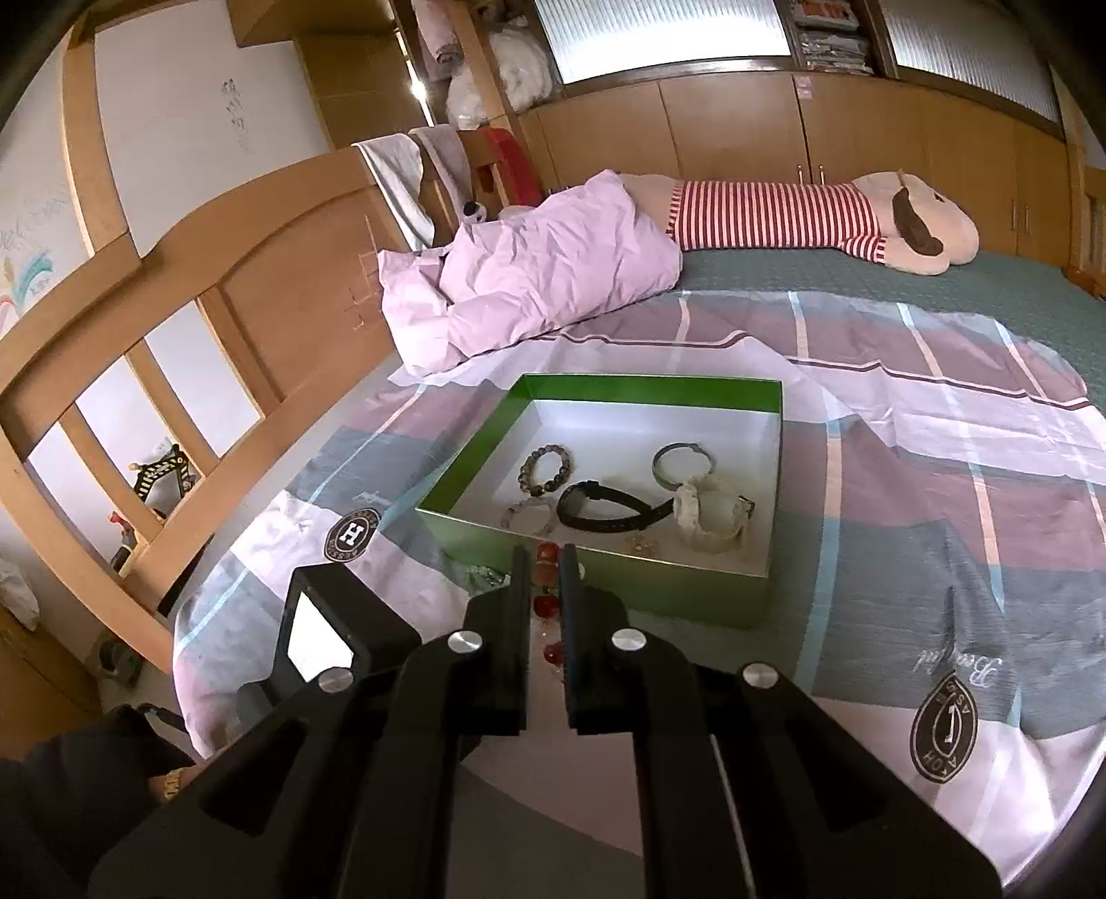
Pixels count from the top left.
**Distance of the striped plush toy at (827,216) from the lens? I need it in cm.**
about 69.5 cm

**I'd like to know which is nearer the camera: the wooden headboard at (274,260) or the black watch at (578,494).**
the black watch

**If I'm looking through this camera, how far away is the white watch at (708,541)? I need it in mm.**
about 301 mm

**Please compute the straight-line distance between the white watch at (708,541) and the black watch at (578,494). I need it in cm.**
about 12.6 cm

